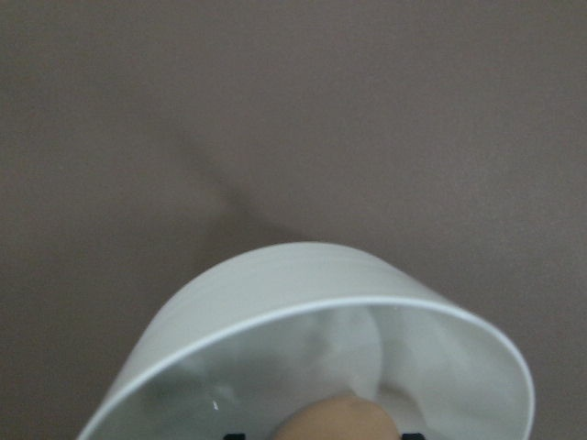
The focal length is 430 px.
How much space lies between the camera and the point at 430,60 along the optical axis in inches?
6.12

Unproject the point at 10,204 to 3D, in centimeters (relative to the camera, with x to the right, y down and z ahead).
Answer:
(-9.6, -0.6, 14.4)

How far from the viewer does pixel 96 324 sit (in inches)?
6.04

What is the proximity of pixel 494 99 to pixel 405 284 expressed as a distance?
0.257 feet

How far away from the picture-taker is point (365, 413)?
14.7 centimetres

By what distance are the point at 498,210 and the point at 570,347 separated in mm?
70

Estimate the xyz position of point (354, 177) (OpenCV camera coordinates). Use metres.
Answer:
(0.022, -0.017, 0.158)

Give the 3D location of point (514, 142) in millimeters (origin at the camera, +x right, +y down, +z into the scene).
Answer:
(85, -31, 164)

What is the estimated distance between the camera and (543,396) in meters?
0.182

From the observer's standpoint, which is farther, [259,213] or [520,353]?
[520,353]

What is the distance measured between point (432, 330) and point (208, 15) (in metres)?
0.140

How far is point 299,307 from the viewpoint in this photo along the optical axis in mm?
123

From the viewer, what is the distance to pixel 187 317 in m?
0.129

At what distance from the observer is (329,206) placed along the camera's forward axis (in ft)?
0.520

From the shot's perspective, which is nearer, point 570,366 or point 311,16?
point 311,16

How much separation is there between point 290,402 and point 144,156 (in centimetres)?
10.5

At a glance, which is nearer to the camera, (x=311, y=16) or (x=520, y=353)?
(x=311, y=16)

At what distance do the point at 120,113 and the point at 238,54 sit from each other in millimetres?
45

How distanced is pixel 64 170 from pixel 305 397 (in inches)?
4.66

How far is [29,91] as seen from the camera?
0.140 meters

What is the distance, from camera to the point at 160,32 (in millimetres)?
142
